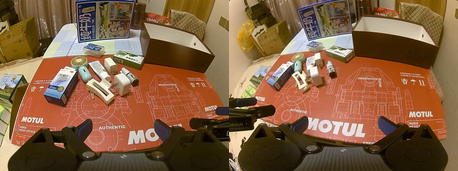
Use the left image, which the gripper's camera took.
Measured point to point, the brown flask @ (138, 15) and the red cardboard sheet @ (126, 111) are 64.6 centimetres apart.
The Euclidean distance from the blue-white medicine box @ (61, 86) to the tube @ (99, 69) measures 15.2 centimetres.
